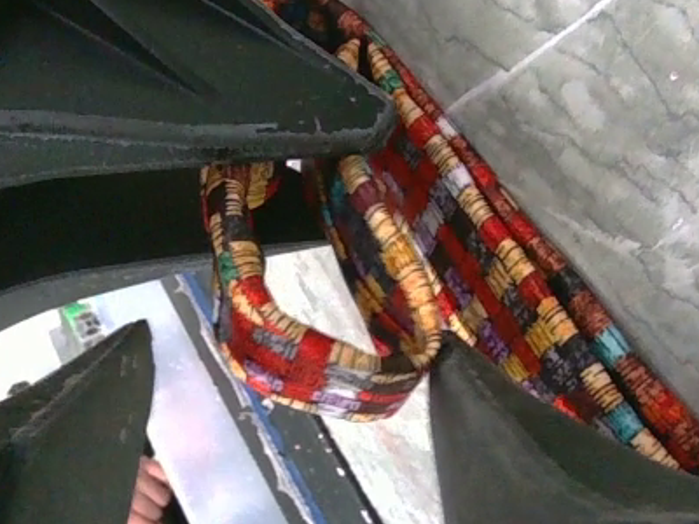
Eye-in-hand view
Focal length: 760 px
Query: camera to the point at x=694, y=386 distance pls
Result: 5.3 inches
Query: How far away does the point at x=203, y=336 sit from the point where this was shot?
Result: 16.3 inches
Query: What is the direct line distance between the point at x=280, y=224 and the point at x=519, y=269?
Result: 2.3 inches
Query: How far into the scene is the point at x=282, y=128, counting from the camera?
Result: 5.6 inches
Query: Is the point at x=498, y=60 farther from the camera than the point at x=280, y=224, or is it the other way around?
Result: the point at x=280, y=224
